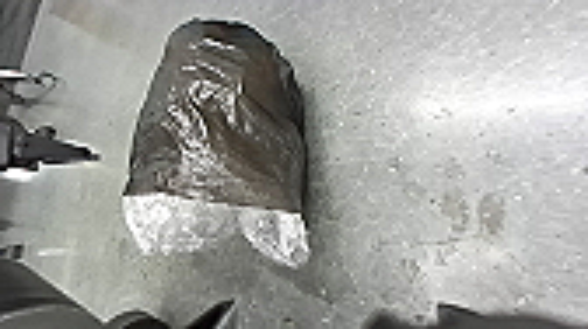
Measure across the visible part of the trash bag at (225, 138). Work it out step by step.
Physical size ≈ 31.0 cm
Opposite edges: (215, 243), (236, 27)
Size in pixels = sqrt((236 - 215)^2 + (243 - 27)^2) = 217 px
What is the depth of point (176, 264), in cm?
68.3
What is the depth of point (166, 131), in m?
0.406
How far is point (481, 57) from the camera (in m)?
0.409
